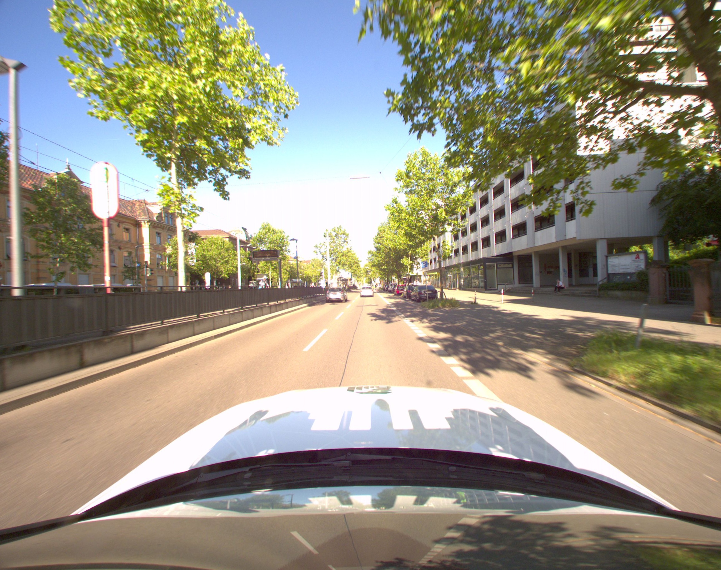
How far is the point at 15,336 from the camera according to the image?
395cm

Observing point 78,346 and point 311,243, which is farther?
point 311,243

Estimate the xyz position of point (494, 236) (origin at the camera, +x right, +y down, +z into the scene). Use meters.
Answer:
(16.01, -5.82, 33.60)

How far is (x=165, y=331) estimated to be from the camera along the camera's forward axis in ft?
21.9

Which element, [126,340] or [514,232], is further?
[514,232]

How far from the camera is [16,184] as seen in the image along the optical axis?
420 centimetres

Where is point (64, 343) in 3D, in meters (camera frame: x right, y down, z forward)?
(-4.99, 0.98, 4.46)

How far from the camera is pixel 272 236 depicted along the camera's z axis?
4418 centimetres

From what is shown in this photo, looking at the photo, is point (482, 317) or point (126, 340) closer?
point (126, 340)

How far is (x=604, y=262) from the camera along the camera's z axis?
19817 mm

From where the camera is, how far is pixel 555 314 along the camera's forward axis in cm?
1118

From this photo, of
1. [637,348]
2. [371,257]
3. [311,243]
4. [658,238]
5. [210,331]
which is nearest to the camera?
[637,348]

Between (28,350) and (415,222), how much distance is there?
16036 millimetres

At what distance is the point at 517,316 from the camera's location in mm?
11102

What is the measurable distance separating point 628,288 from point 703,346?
16.0 metres

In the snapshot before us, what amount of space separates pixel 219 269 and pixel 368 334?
50.8 metres

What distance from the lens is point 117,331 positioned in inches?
213

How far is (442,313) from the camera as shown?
1370 centimetres

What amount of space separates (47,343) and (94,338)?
69cm

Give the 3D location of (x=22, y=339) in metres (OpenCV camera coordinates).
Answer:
(-5.16, 0.83, 4.06)

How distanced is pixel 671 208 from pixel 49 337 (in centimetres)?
2978

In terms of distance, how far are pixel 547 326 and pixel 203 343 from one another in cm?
997

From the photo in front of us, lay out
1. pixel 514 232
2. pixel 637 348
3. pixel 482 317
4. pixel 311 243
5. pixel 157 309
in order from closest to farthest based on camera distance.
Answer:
pixel 637 348
pixel 157 309
pixel 482 317
pixel 514 232
pixel 311 243
